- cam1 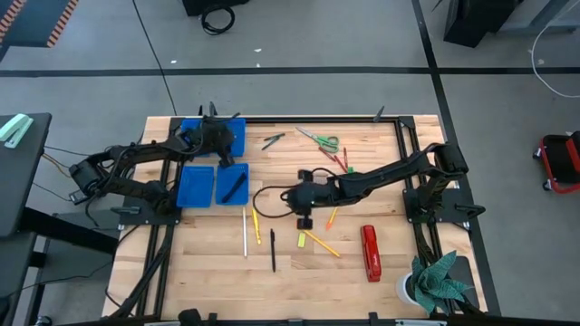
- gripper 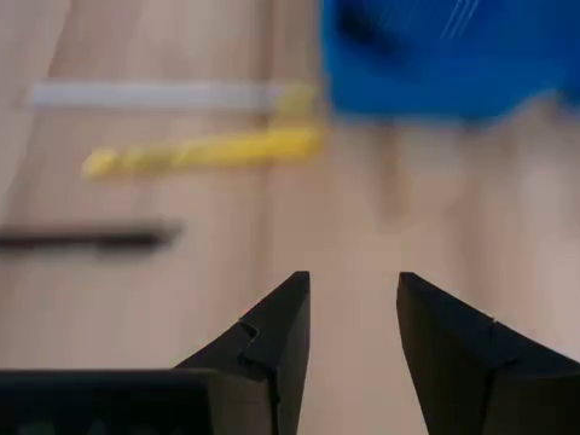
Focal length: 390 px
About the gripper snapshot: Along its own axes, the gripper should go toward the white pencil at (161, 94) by 11.1 centimeters left and 4.4 centimeters up.
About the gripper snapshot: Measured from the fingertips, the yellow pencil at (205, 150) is 15.9 centimeters away.
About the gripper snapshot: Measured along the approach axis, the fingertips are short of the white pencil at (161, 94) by 16.2 centimeters.
